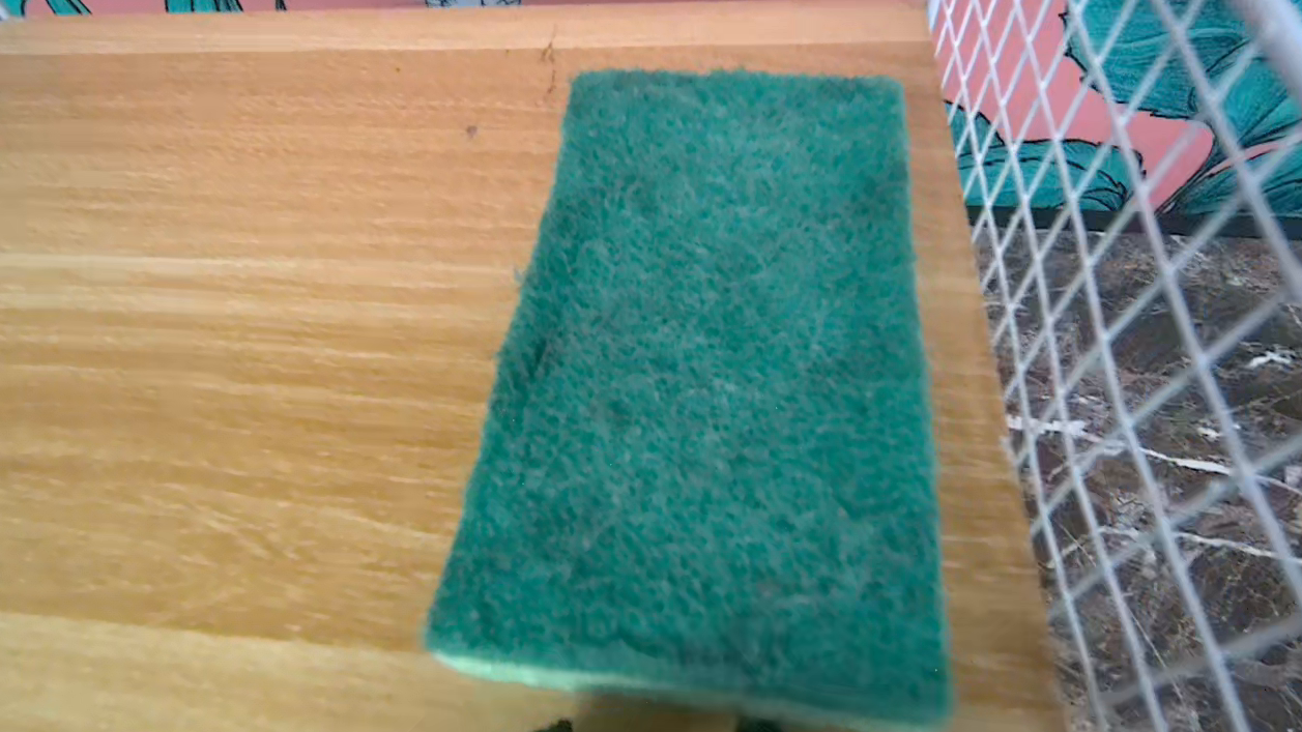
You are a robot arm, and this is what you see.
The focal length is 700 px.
Edge to edge, the scouring-side sponge spans 6.7 cm.
